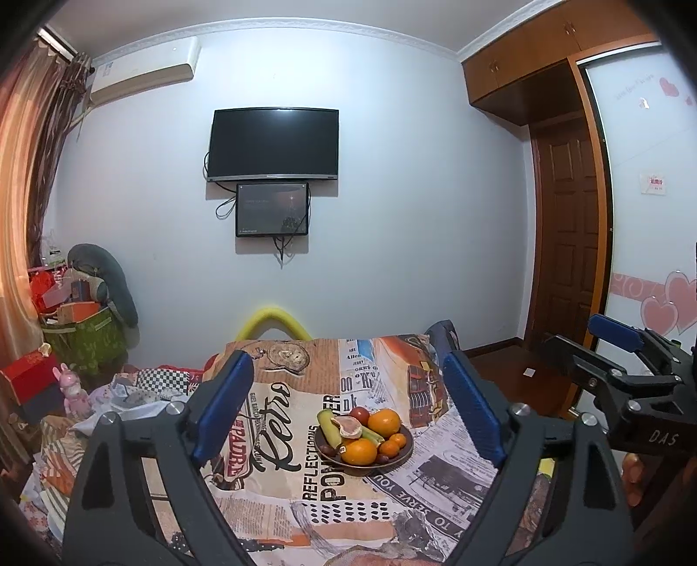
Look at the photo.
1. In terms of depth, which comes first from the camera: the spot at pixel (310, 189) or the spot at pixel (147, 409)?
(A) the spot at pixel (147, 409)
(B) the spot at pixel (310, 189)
A
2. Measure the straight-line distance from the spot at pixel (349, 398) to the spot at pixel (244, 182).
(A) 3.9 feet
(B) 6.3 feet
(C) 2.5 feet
A
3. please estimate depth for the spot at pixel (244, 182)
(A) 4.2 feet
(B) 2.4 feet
A
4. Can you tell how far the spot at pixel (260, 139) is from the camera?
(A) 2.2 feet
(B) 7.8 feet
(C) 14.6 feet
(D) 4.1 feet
D
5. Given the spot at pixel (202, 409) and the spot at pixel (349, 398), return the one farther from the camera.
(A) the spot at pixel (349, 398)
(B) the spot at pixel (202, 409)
A
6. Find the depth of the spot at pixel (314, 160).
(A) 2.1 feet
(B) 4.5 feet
B
